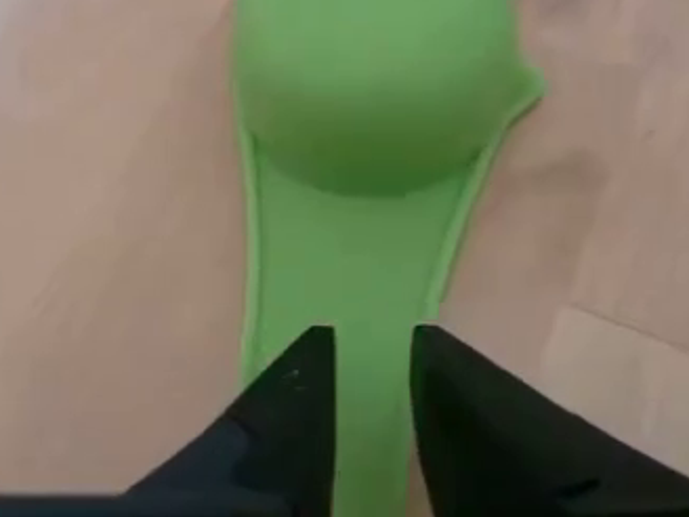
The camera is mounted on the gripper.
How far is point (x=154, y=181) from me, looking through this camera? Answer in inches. 5.5 inches
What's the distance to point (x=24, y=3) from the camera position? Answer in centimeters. 16.5 centimeters
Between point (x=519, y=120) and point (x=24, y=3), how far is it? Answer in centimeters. 12.4 centimeters
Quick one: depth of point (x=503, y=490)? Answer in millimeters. 69 millimeters
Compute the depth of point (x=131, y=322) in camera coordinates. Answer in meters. 0.128 meters
